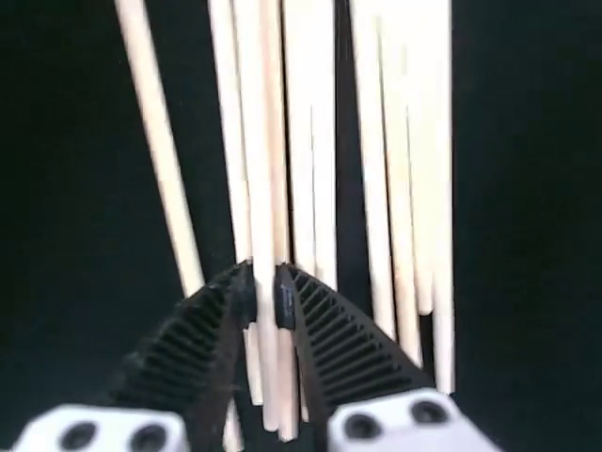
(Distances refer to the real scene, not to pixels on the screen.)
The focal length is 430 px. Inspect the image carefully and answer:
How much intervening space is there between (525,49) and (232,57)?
0.074m

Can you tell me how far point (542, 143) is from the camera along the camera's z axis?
0.118m

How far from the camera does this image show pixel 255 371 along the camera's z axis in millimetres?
139

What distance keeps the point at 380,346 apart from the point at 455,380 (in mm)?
67

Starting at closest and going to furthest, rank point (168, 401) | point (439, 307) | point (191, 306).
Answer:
point (168, 401), point (191, 306), point (439, 307)

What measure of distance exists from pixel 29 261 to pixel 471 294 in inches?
5.34

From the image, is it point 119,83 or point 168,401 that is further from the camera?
point 119,83

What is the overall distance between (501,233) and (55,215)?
130mm

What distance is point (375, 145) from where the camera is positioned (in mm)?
119

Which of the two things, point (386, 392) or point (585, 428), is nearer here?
point (386, 392)

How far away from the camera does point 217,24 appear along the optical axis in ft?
0.351

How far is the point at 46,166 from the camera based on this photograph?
11.7cm

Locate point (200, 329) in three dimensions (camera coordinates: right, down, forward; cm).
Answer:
(-2.2, 2.5, 10.0)

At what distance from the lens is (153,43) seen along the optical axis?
109 millimetres

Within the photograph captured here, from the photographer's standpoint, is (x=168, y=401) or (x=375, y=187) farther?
(x=375, y=187)

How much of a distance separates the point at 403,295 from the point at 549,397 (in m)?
0.070

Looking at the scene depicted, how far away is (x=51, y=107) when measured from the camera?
4.41 inches

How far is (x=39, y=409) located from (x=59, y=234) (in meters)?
0.069

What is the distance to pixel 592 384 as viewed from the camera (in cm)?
15.0

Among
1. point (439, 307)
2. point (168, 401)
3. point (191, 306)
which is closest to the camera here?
point (168, 401)

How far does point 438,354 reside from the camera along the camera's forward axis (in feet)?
0.470

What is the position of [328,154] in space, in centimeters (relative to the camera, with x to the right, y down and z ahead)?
(0.9, -1.9, 12.0)

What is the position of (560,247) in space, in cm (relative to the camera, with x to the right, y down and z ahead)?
(8.0, 0.8, 13.0)
